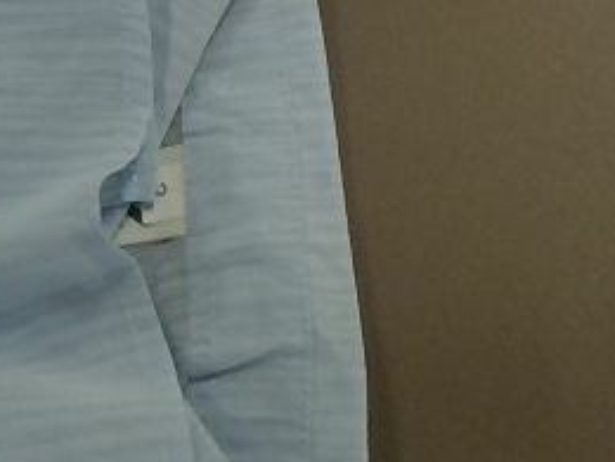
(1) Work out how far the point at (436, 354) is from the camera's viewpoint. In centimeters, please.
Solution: About 27.2 centimeters from the camera.
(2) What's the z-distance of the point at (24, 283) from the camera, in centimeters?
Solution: Around 28.2 centimeters.
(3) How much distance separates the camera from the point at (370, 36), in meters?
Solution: It's about 0.298 meters away.
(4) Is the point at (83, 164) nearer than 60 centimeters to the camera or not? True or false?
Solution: true
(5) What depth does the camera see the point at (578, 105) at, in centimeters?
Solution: I'd estimate 28.8 centimeters.
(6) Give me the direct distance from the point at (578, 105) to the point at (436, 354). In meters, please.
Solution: Roughly 0.077 meters in a straight line.
